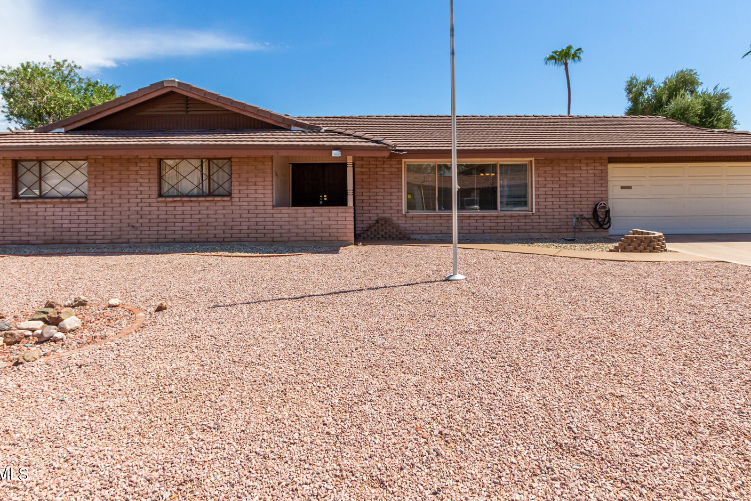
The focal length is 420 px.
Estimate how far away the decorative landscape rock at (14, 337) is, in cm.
400.4
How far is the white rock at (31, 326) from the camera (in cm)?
425.0
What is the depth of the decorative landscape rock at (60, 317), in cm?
450.0
